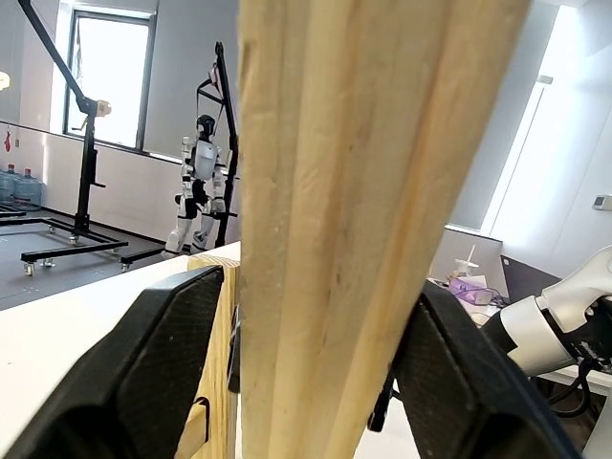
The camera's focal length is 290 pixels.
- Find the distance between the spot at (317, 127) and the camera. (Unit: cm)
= 6.7
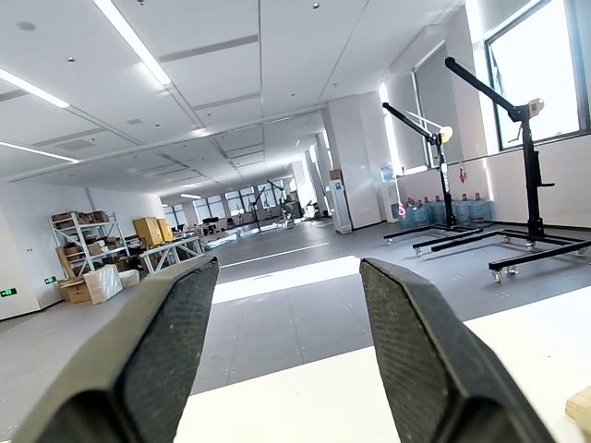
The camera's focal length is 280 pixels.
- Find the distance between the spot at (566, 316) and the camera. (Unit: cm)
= 42.4
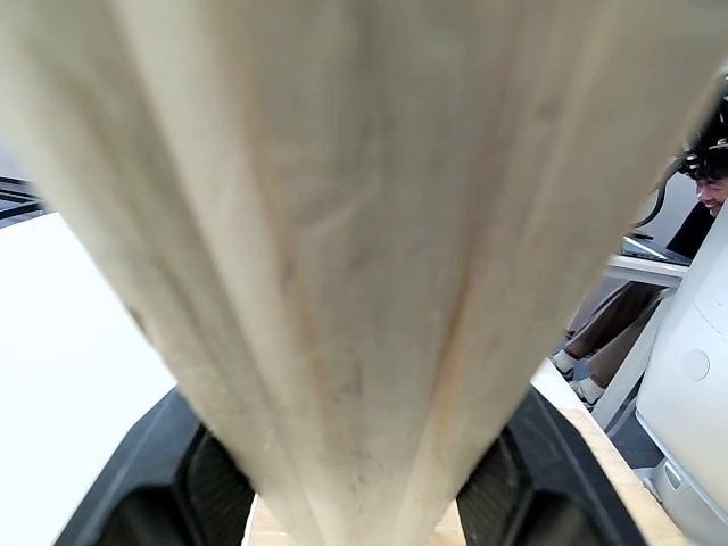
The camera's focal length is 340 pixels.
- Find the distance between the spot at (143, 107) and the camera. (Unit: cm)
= 3.9
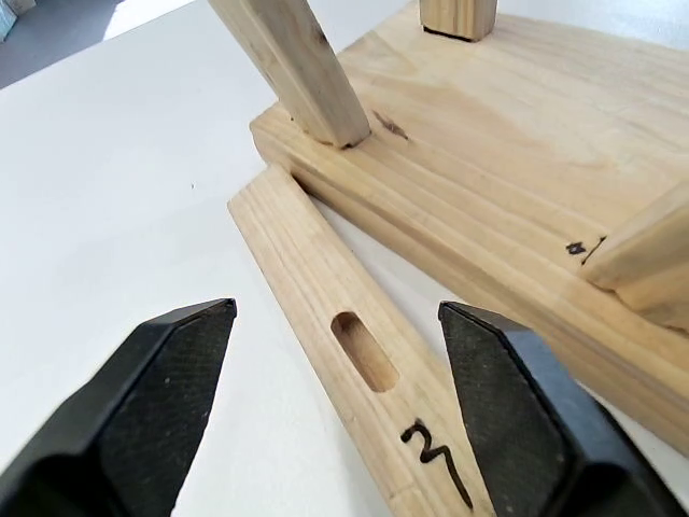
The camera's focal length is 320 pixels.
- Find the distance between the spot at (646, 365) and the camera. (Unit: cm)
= 9.0
